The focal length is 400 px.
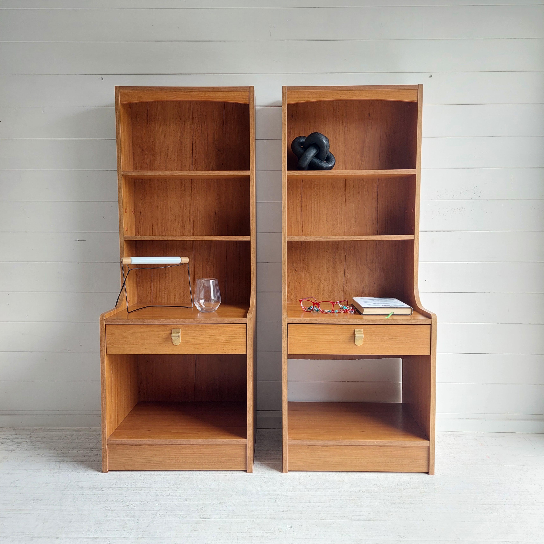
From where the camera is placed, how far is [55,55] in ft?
6.77

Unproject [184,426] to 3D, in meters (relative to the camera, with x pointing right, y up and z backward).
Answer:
(-0.39, -0.70, -1.83)

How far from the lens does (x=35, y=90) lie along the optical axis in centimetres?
207

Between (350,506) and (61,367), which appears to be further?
(61,367)

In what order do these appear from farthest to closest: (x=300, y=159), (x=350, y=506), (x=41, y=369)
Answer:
(x=41, y=369), (x=300, y=159), (x=350, y=506)

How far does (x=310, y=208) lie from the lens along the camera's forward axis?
2057 mm

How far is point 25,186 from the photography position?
2.10 metres

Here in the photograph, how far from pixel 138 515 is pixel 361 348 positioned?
104 centimetres

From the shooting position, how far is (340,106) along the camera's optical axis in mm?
2024

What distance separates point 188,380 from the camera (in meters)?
2.14

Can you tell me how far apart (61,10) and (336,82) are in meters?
1.44

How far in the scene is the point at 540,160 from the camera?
2.06 metres

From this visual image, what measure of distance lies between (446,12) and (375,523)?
2.31 m

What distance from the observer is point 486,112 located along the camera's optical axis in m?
2.05

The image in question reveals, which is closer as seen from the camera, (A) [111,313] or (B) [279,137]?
(A) [111,313]

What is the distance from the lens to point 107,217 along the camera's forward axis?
6.91 ft

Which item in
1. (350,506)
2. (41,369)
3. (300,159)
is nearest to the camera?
(350,506)

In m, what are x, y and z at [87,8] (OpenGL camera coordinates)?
(-0.93, 1.32, -2.04)

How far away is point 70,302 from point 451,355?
203 centimetres

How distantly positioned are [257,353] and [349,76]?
150cm

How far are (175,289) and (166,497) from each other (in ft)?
3.12

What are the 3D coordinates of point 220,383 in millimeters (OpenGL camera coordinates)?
(-271, -592, -2137)

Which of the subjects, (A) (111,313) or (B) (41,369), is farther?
(B) (41,369)
